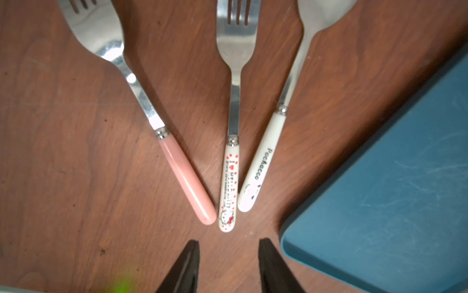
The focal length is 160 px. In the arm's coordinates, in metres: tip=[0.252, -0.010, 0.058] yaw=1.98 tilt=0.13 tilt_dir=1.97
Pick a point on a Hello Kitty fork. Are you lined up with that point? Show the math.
Hello Kitty fork: pixel (229, 188)
Where the gripper would land: (226, 195)
Offset right in the picture ≈ 0.003 m
Offset up in the picture ≈ 0.006 m
Picture right, in the arm's axes = (cos(yaw), sin(yaw)) = (cos(1.98), sin(1.98)) = (-0.398, 0.917)
Picture up, in the arm's axes = (-sin(yaw), cos(yaw)) = (-0.917, -0.398)
Move = offset right × picture right + offset up × picture up = 0.003 × (-0.398, 0.917) + 0.006 × (-0.917, -0.398) = (-0.007, 0.000) m
Target = tip + move = (0.252, -0.010) + (-0.007, 0.000) = (0.245, -0.010) m
Distance to move = √((-0.007)² + 0.000²) = 0.007 m
Lined up (within 0.02 m)? 0.007 < 0.02, so yes
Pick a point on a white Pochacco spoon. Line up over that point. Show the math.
White Pochacco spoon: pixel (260, 165)
Where the gripper would land: (226, 195)
Offset right in the picture ≈ 0.025 m
Offset up in the picture ≈ 0.024 m
Picture right, in the arm's axes = (cos(yaw), sin(yaw)) = (cos(1.98), sin(1.98)) = (-0.398, 0.917)
Picture up, in the arm's axes = (-sin(yaw), cos(yaw)) = (-0.917, -0.398)
Move = offset right × picture right + offset up × picture up = 0.025 × (-0.398, 0.917) + 0.024 × (-0.917, -0.398) = (-0.032, 0.013) m
Target = tip + move = (0.252, -0.010) + (-0.032, 0.013) = (0.220, 0.003) m
Distance to move = √((-0.032)² + 0.013²) = 0.035 m
Lined up before the move (within 0.02 m)? 0.035 ≥ 0.02, so no
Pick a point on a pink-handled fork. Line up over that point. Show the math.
Pink-handled fork: pixel (186, 183)
Where the gripper would land: (226, 195)
Offset right in the picture ≈ -0.028 m
Offset up in the picture ≈ 0.013 m
Picture right, in the arm's axes = (cos(yaw), sin(yaw)) = (cos(1.98), sin(1.98)) = (-0.398, 0.917)
Picture up, in the arm's axes = (-sin(yaw), cos(yaw)) = (-0.917, -0.398)
Move = offset right × picture right + offset up × picture up = -0.028 × (-0.398, 0.917) + 0.013 × (-0.917, -0.398) = (-0.001, -0.031) m
Target = tip + move = (0.252, -0.010) + (-0.001, -0.031) = (0.251, -0.041) m
Distance to move = √((-0.001)² + (-0.031)²) = 0.031 m
Lined up before the move (within 0.02 m)? 0.031 ≥ 0.02, so no
